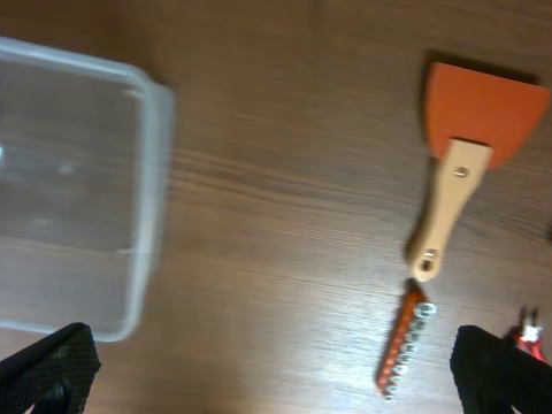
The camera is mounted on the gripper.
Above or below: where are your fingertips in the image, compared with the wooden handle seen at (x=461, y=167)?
below
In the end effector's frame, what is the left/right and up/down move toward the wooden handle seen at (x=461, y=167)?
right 15.9 centimeters, then down 2.9 centimeters
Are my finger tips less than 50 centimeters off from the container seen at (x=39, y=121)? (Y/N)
Y
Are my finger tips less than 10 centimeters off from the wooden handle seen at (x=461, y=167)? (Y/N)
N
